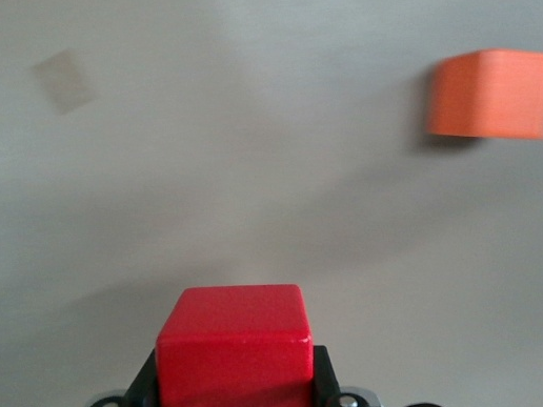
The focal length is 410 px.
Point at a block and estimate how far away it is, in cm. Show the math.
Location: (234, 345)
Edge pixels: (158, 372), (312, 372)
Span in the image = 312 - 158 = 154 px
Physical span ≈ 4.7 cm
Distance = focal length · physical span / span in the image = 410 · 4.7 / 154 = 12.5 cm
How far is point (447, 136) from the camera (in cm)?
28.2
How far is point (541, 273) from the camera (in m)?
0.33
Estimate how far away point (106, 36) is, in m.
0.23
